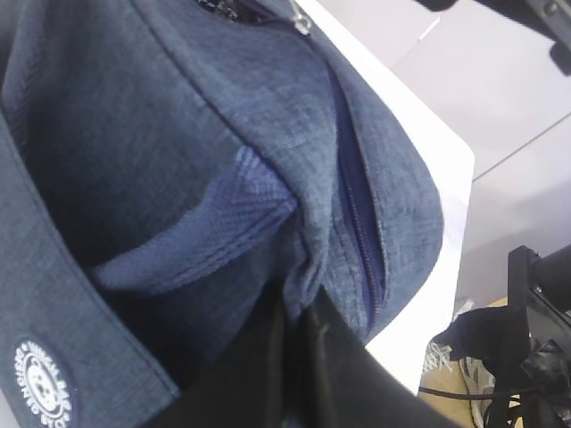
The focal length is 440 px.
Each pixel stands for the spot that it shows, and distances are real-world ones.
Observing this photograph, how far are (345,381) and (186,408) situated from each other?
26 mm

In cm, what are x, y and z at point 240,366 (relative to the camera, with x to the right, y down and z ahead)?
(-0.8, 2.9, 7.8)

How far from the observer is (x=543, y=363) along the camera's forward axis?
0.510 m

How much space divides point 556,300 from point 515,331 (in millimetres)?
82

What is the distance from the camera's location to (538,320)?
1.792 ft

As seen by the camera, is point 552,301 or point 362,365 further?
point 552,301

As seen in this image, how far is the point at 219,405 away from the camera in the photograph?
6.6 cm

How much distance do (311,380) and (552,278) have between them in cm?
60.7

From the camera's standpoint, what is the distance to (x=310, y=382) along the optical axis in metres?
0.081

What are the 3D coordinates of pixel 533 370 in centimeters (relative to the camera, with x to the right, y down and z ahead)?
(28.8, 19.8, 51.3)

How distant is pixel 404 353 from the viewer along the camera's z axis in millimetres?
394

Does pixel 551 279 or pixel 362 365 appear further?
pixel 551 279

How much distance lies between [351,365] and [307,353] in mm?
13

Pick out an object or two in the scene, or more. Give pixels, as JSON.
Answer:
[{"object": "zipper", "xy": [357, 233]}]

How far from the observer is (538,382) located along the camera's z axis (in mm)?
508

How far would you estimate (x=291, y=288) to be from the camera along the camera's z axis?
0.329 ft

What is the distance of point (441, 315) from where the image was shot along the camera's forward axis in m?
0.458

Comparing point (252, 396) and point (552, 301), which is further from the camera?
point (552, 301)
